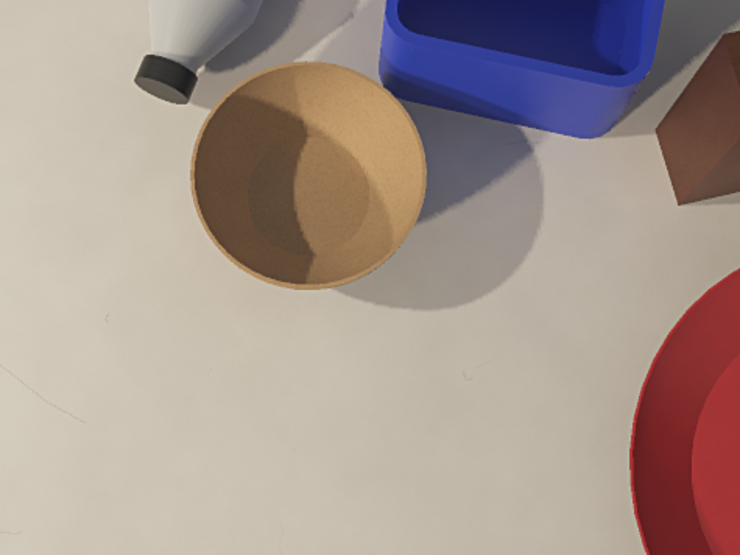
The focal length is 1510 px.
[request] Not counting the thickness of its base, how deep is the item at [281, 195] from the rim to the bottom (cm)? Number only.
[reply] 4
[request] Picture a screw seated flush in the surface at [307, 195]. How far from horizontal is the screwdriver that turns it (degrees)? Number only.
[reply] 90
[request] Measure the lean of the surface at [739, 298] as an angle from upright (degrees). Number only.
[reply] 60
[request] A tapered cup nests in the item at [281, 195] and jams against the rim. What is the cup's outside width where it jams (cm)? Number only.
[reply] 11
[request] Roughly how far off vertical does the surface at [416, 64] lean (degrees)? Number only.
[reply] 0
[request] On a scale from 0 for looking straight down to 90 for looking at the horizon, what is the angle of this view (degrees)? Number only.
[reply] 12
